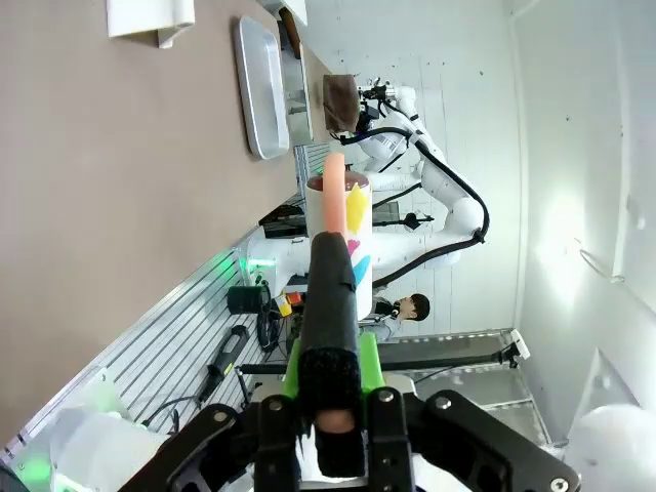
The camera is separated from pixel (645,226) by 1615 mm.
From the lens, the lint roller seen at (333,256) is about 165 mm away.
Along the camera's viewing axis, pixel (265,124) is 926 mm out.
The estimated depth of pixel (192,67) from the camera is 539 mm.
